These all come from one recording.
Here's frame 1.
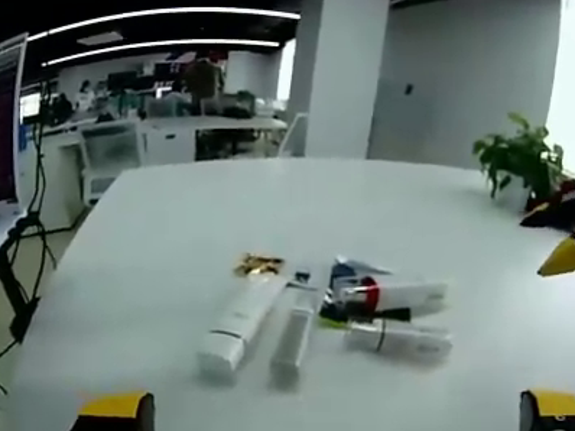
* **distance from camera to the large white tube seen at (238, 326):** 0.30m
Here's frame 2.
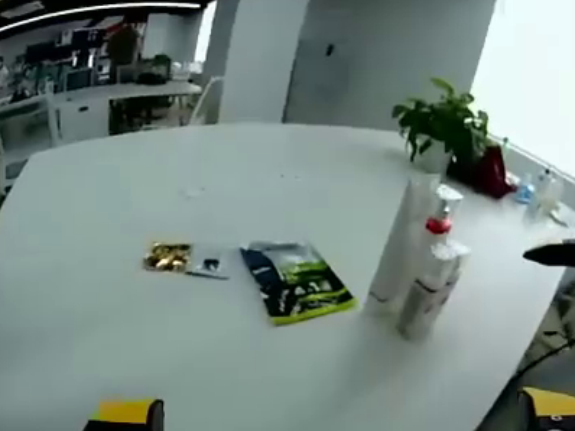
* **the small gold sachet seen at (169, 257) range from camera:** 0.41m
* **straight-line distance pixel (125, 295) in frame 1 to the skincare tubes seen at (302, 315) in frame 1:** 0.26m
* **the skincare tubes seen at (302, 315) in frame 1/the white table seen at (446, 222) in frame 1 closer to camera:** the skincare tubes
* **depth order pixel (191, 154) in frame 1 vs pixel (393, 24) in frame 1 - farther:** pixel (393, 24) in frame 1
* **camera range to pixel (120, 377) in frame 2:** 0.24m
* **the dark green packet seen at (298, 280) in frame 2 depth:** 0.40m
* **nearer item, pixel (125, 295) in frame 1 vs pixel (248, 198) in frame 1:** pixel (125, 295) in frame 1
